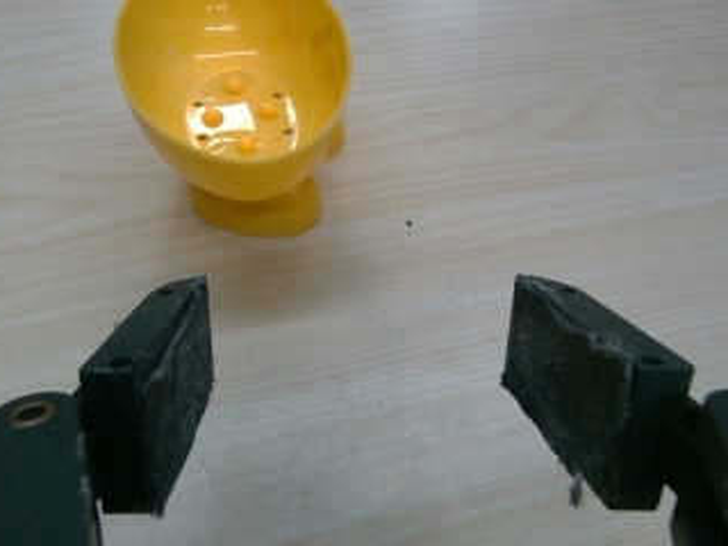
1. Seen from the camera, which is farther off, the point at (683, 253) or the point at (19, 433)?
point at (683, 253)
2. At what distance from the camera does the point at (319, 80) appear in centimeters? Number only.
19.0
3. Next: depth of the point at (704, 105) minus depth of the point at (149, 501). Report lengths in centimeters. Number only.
20.5
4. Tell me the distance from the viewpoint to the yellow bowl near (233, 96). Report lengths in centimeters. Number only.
19.4
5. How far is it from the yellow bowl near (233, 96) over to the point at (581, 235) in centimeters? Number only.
15.0
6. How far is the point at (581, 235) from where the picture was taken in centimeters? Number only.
20.5
